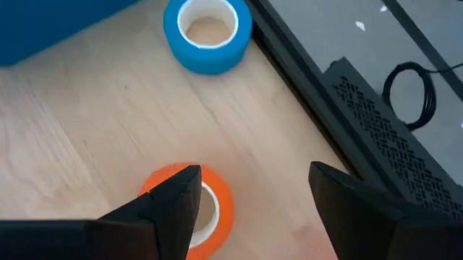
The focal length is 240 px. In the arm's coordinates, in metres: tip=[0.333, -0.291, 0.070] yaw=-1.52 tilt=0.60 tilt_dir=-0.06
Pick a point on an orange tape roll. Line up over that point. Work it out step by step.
Orange tape roll: at (223, 210)
Where the gripper would land: (239, 176)
Gap right in the picture ≈ -0.012 m
Gap up in the picture ≈ -0.022 m
Picture right, in the arm's axes = (cos(yaw), sin(yaw)) = (cos(-1.52), sin(-1.52)) = (0.051, -0.999)
Picture up, in the arm's axes = (-sin(yaw), cos(yaw)) = (0.999, 0.051)
Move = gap right × picture right + gap up × picture up = -0.012 × (0.051, -0.999) + (-0.022) × (0.999, 0.051) = (-0.023, 0.011) m
Goal = tip + move = (0.333, -0.291) + (-0.023, 0.011) = (0.310, -0.280) m
Length of the move = √((-0.023)² + 0.011²) = 0.025 m
Already lined up (within 0.02 m)? 0.025 ≥ 0.02, so no
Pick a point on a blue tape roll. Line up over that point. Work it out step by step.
Blue tape roll: at (207, 32)
Where the gripper would land: (239, 176)
Gap right in the picture ≈ -0.026 m
Gap up in the picture ≈ 0.113 m
Picture right, in the arm's axes = (cos(yaw), sin(yaw)) = (cos(-1.52), sin(-1.52)) = (0.051, -0.999)
Picture up, in the arm's axes = (-sin(yaw), cos(yaw)) = (0.999, 0.051)
Move = gap right × picture right + gap up × picture up = -0.026 × (0.051, -0.999) + 0.113 × (0.999, 0.051) = (0.112, 0.032) m
Goal = tip + move = (0.333, -0.291) + (0.112, 0.032) = (0.445, -0.259) m
Length of the move = √(0.112² + 0.032²) = 0.116 m
Already lined up (within 0.02 m)? 0.116 ≥ 0.02, so no
